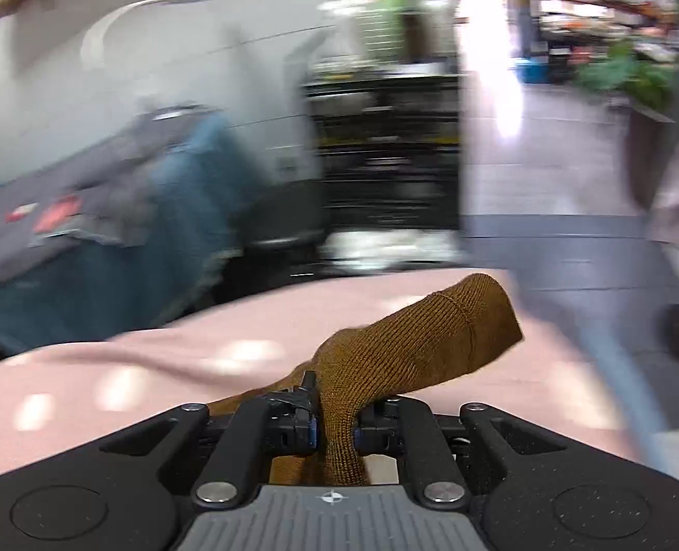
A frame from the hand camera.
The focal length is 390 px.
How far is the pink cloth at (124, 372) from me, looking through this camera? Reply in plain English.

The z-distance from the camera to the pink cloth at (124, 372) is 48.8 cm.

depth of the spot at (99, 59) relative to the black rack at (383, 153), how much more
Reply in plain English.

From the camera, the spot at (99, 59) is more distant than the black rack at (383, 153) by 27.2 cm.

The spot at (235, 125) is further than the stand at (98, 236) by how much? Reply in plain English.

The spot at (235, 125) is farther from the camera than the stand at (98, 236) by 55.8 cm.

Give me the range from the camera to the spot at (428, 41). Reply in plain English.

The depth of the spot at (428, 41) is 70.3 cm.

